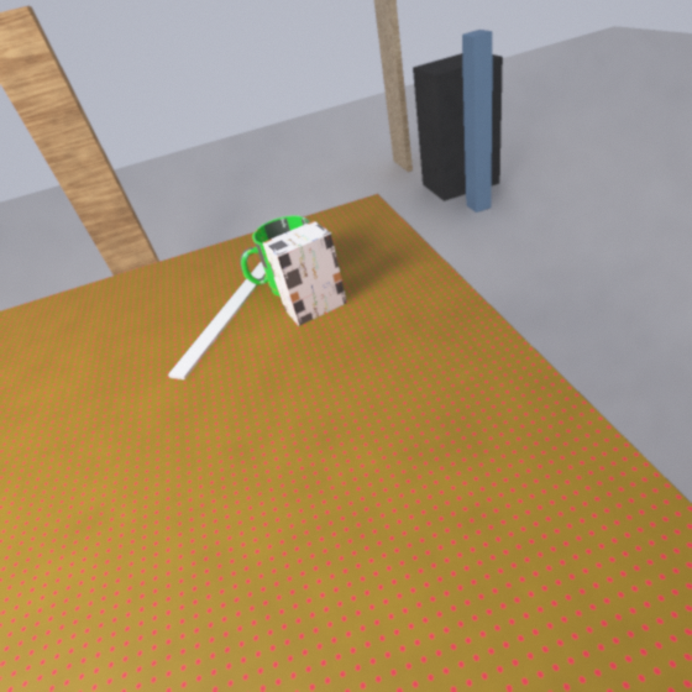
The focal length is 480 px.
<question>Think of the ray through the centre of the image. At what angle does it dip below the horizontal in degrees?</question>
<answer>40°</answer>
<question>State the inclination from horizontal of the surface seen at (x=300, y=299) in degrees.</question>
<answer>90°</answer>
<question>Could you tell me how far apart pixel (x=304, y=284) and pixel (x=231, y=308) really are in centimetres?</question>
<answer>14.6 cm</answer>
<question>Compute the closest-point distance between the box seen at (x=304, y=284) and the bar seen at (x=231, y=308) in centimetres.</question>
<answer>7.7 cm</answer>
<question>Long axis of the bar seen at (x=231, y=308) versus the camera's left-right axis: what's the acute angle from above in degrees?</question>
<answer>71°</answer>
